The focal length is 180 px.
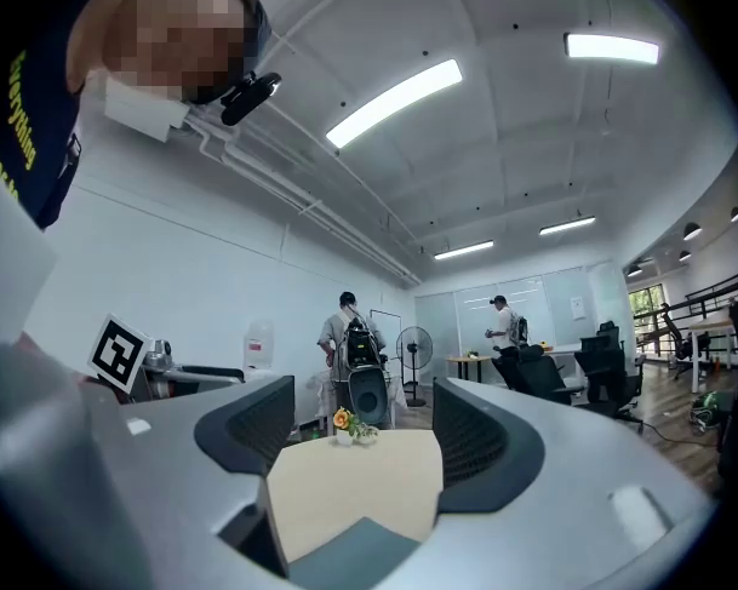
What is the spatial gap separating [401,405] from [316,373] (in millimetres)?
1156

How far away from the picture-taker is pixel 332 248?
9.740 ft

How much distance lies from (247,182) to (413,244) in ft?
12.022

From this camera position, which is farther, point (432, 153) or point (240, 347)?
point (432, 153)

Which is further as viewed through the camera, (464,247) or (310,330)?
(464,247)

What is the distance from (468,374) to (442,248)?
10.274ft

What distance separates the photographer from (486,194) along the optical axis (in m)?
2.883

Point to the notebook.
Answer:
(353,561)

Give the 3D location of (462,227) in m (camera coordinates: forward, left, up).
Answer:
(3.541, -1.999, 1.437)

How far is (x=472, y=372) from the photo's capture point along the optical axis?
359.9cm

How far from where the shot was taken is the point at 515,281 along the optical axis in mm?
3562

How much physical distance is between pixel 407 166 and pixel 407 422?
12.510ft

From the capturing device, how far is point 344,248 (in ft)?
10.599

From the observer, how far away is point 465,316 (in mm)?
4081

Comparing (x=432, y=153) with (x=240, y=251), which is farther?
(x=432, y=153)

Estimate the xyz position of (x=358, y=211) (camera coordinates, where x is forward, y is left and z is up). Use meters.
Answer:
(3.415, 0.210, 1.656)

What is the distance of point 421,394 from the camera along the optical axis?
11.542ft

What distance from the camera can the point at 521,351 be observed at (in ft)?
4.758
